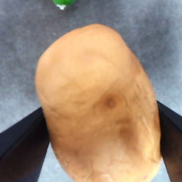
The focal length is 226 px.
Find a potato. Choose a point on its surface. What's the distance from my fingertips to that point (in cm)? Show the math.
Where the fingertips would meet: pixel (102, 108), depth: about 13.3 cm
Potato: pixel (99, 101), depth: about 9.5 cm
Forward = object depth - fingertip depth = 9.5 - 13.3 = -3.8 cm
Right of the fingertips: about -0.1 cm
Down from the fingertips: about -1.0 cm
Total distance = sqrt(forward^2 + right^2 + down^2) = sqrt((-3.8)^2 + (-0.1)^2 + (-1.0)^2) = 3.9 cm
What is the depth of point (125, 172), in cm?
9.9
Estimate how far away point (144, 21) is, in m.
0.150
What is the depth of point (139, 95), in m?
0.101
